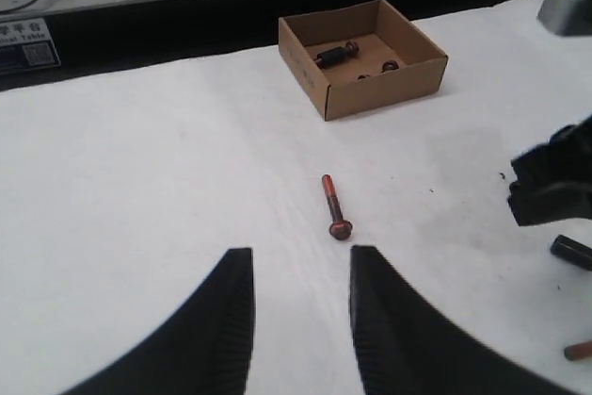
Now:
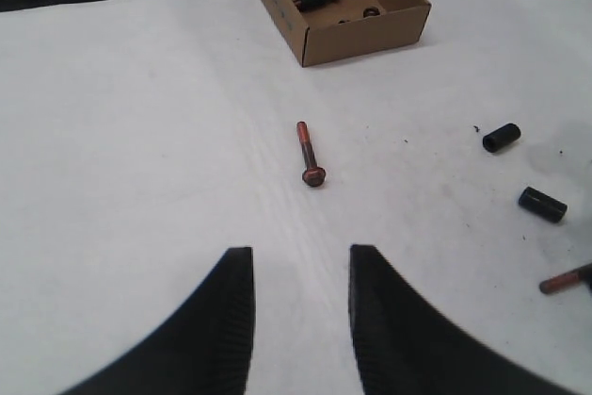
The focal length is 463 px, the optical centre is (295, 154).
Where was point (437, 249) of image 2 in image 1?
[469, 302]
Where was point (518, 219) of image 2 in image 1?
[551, 268]
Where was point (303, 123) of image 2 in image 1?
[328, 177]
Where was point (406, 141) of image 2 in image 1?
[432, 191]
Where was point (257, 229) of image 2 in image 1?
[287, 285]
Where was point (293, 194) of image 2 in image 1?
[321, 248]
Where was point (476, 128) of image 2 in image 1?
[502, 175]
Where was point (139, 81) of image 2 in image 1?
[171, 142]
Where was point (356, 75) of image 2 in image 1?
[378, 127]
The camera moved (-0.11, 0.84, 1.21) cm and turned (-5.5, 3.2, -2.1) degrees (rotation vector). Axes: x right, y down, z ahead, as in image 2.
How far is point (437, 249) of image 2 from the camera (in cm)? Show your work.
Match in image 1: (469, 302)
Lens distortion: small
Without the rotation = (469, 302) rotated by (5.5, -3.2, 2.1) degrees = (432, 258)
Disparity in y = 258 - 249 = 9 px, too small to triangulate
Depth ≈ 36.8 cm
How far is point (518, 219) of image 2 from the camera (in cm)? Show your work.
Match in image 1: (551, 268)
Lens distortion: small
Without the rotation = (551, 268) rotated by (5.5, -3.2, 2.1) degrees = (510, 228)
Disparity in y = 228 - 219 = 9 px, too small to triangulate
Depth ≈ 39.5 cm
